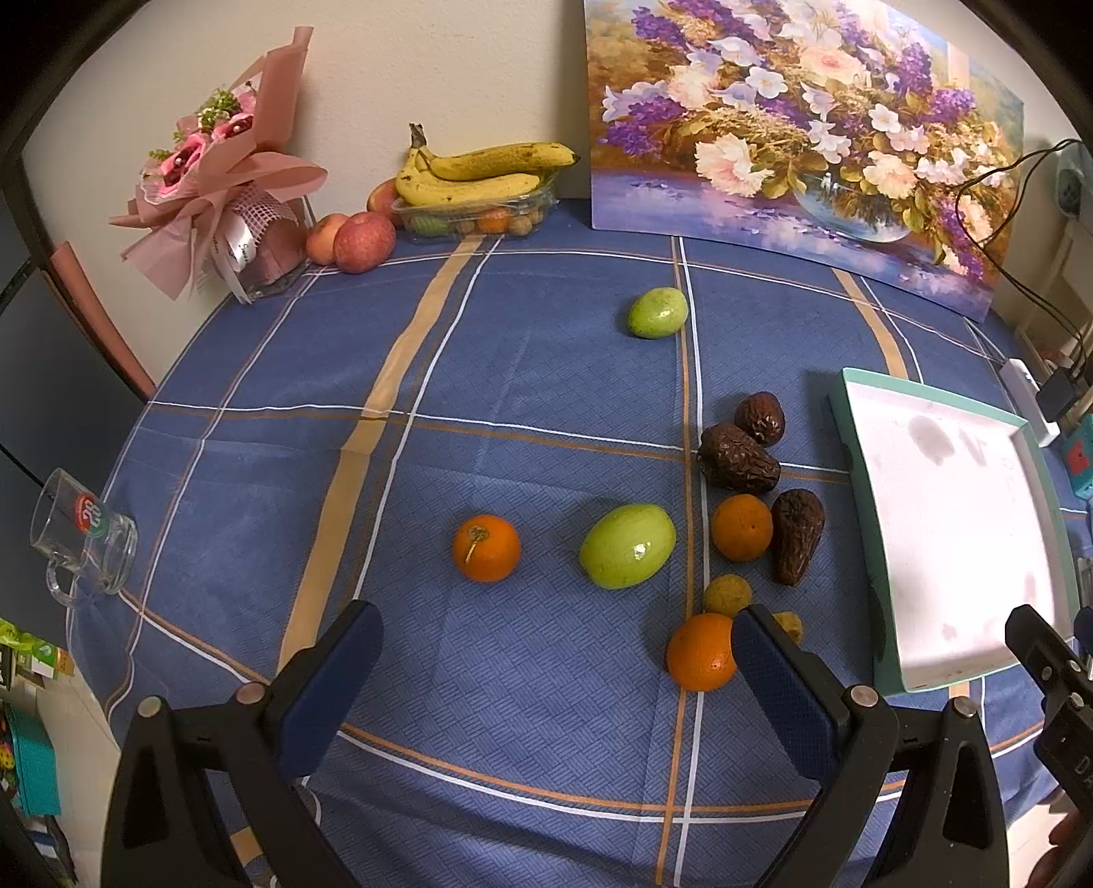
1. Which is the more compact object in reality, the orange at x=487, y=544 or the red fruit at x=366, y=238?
The orange
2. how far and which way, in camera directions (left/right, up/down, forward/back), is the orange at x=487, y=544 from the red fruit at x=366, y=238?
Right: 17.3 cm, down: 30.0 cm, back: 16.7 cm
